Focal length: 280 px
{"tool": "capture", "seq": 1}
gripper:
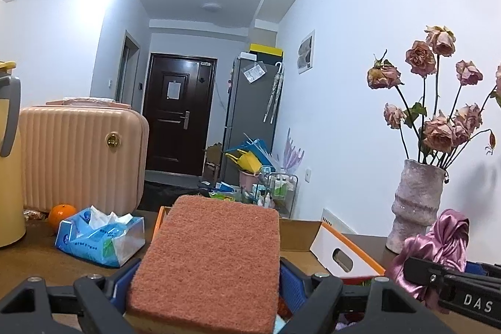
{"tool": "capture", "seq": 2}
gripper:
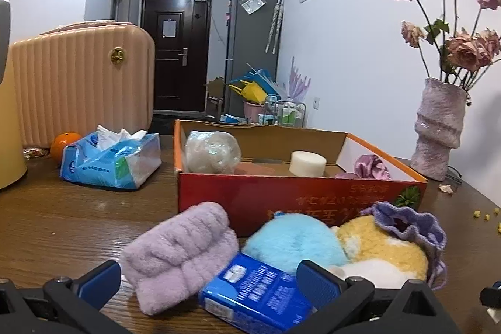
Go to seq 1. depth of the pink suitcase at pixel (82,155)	19.4 inches
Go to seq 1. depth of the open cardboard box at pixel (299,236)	21.1 inches
